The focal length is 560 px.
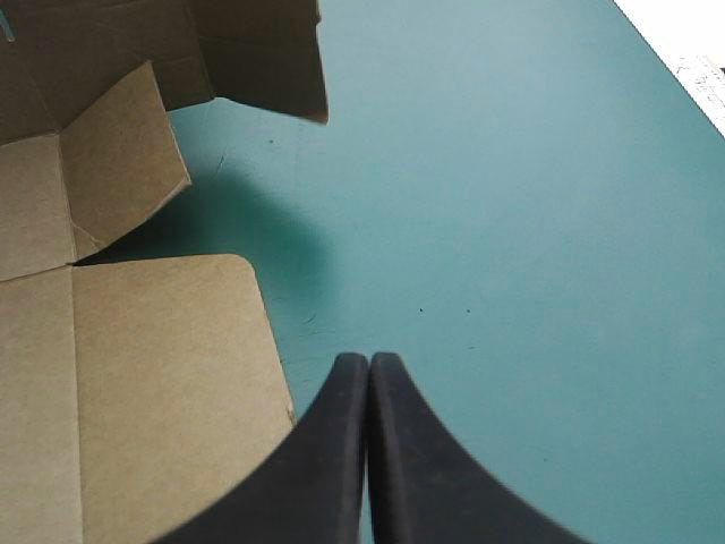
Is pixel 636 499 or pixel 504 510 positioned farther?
pixel 636 499

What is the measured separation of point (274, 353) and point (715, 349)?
225mm

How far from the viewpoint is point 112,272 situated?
29.9 cm

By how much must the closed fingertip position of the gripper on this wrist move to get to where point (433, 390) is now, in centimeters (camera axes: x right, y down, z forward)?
(3.4, 3.9, 15.1)

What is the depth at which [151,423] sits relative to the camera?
244 millimetres

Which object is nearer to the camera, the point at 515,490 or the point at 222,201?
the point at 515,490

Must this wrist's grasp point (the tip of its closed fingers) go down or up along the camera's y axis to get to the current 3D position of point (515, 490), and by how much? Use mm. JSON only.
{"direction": "down", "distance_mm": 73}

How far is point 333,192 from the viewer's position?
1.214 feet

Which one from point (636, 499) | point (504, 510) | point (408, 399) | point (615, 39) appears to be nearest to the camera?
point (504, 510)

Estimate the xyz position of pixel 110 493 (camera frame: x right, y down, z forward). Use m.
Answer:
(-0.099, 0.098, 0.223)

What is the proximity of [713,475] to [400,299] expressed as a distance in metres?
0.163

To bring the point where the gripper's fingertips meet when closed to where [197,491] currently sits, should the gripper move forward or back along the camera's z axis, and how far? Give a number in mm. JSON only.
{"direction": "forward", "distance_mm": 105}

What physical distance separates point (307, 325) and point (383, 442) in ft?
0.705

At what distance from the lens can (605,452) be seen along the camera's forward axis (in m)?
0.254

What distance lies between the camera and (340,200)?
36.5 centimetres

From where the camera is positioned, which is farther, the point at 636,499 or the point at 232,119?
the point at 232,119

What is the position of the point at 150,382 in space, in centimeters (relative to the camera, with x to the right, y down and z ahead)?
(-9.6, 6.2, 25.7)

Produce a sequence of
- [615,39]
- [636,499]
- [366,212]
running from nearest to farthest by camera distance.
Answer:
[636,499], [366,212], [615,39]

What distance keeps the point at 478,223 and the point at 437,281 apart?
0.182ft

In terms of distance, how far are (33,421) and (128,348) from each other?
47 mm

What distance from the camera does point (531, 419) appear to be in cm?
26.4

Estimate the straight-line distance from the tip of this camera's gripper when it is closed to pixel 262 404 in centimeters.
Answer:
14.6

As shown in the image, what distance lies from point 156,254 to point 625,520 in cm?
27.4

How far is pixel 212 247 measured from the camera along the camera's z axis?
33.6 centimetres

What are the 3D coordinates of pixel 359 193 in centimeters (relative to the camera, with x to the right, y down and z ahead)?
(-0.1, -3.5, 36.9)

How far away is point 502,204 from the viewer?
0.362 meters

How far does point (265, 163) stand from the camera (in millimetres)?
389
